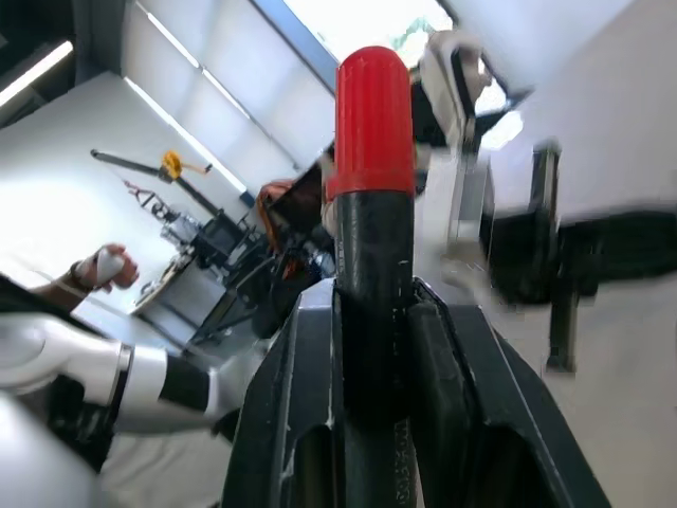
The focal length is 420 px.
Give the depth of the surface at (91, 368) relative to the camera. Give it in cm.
32.0cm
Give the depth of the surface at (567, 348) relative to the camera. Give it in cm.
21.9cm
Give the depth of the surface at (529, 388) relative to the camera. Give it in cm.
6.3cm
